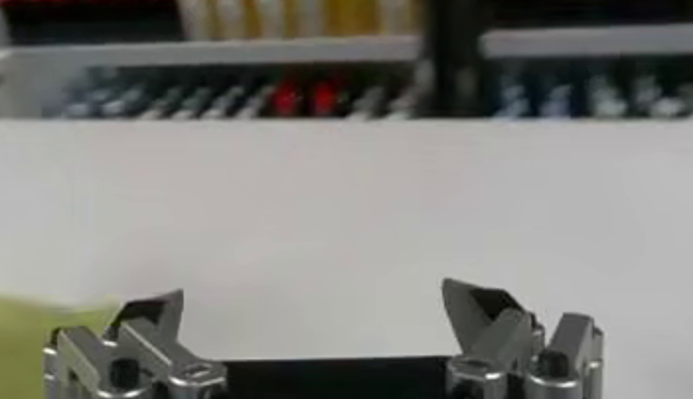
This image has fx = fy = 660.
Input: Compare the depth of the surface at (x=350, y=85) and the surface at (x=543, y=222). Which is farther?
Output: the surface at (x=350, y=85)
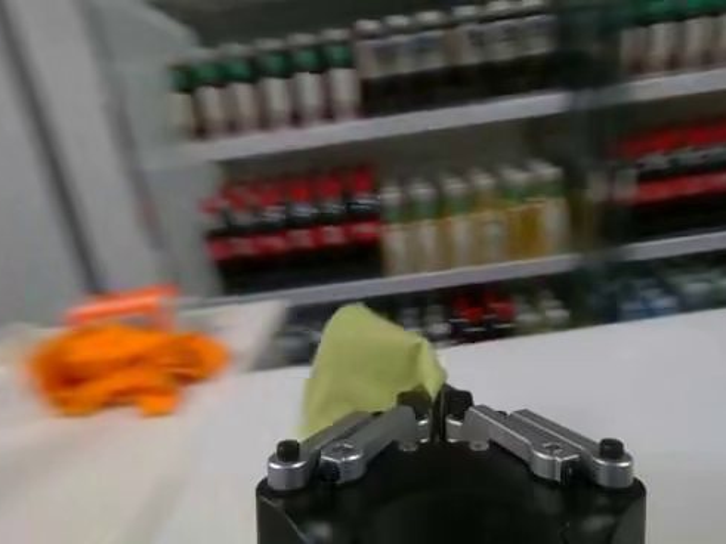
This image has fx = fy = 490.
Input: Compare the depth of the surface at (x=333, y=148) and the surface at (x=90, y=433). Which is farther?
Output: the surface at (x=333, y=148)
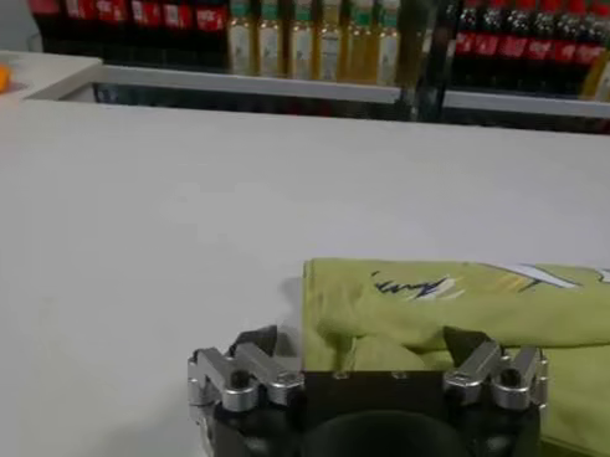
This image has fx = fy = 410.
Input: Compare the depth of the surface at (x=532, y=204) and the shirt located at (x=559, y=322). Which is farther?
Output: the surface at (x=532, y=204)
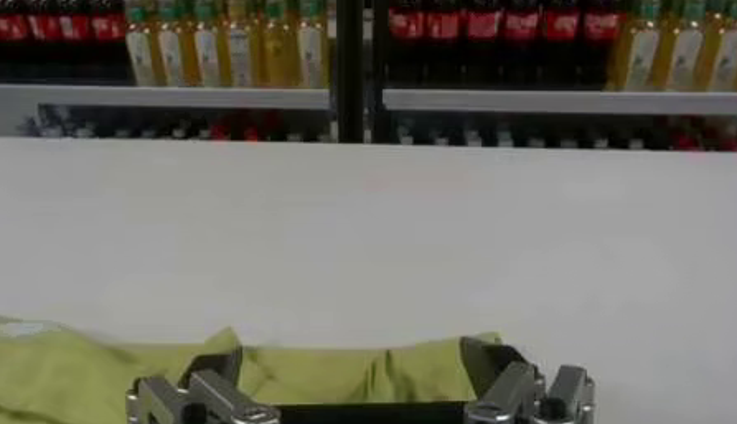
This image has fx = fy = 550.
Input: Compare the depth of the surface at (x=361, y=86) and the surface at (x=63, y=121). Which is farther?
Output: the surface at (x=63, y=121)
